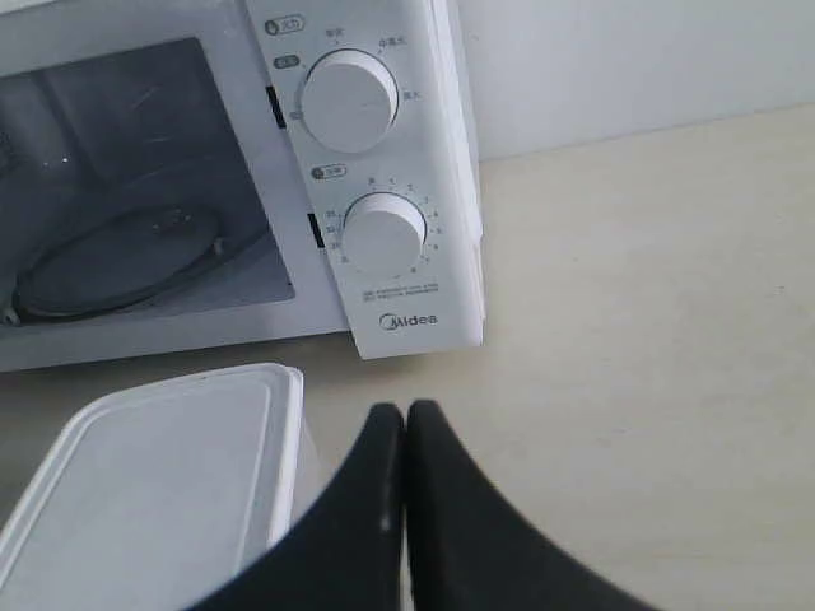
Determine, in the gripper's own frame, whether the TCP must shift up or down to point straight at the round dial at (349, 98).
up

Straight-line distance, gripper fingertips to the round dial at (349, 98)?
approx 8.3 in

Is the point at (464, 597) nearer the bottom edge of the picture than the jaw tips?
yes

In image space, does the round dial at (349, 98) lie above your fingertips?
yes

